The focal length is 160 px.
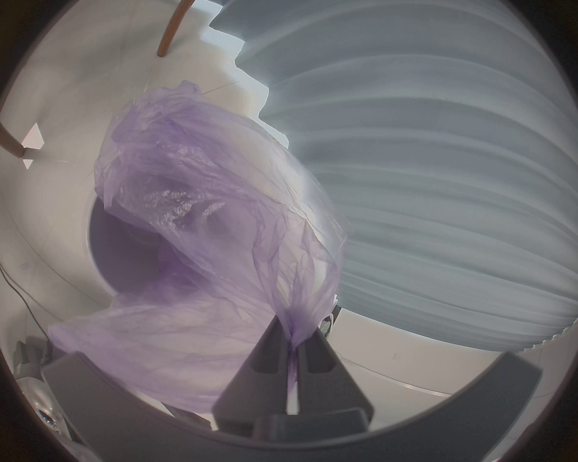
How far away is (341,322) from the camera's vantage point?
5.355ft

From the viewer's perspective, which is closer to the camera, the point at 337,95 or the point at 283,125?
the point at 337,95

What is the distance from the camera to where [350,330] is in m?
1.547

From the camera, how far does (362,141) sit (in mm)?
393

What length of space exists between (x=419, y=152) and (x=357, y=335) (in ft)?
6.127

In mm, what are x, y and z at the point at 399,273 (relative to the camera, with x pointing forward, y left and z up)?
(733, -601, -229)

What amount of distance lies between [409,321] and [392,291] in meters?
0.548

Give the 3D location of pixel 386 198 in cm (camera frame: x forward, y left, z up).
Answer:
(49.3, -34.6, 11.8)

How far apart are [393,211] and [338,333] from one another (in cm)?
167.5

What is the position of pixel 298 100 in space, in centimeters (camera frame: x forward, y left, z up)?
(34.1, -2.3, 35.0)

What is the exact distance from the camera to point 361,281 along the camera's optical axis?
1.009m

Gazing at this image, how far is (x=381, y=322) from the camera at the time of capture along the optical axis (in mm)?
1422

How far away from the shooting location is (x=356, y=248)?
31.50 inches

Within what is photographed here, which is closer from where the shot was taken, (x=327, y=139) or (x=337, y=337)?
(x=327, y=139)

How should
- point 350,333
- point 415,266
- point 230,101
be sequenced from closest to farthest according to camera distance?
point 230,101 < point 415,266 < point 350,333

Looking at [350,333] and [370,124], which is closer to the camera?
[370,124]

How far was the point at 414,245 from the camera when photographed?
550 mm

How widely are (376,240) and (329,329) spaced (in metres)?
1.353

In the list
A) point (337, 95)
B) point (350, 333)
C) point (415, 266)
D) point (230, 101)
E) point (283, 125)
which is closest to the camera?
point (337, 95)

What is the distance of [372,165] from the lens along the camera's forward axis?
0.384 metres

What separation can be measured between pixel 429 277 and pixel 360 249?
0.402 metres

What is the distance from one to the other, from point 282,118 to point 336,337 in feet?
6.669

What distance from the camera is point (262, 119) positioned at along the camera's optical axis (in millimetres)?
467
